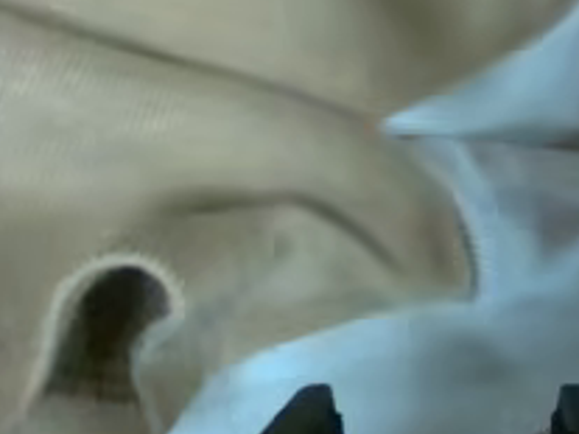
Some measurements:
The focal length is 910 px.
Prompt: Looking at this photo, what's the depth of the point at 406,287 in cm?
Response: 13.6 cm

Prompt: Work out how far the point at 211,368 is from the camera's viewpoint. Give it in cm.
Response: 13.3 cm

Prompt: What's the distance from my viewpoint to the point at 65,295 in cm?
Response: 12.3 cm

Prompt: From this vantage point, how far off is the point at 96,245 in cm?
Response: 12.5 cm

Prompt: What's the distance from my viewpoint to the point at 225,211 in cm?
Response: 12.9 cm

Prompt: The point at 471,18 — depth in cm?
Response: 13.0 cm

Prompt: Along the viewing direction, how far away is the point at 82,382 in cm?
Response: 13.0 cm

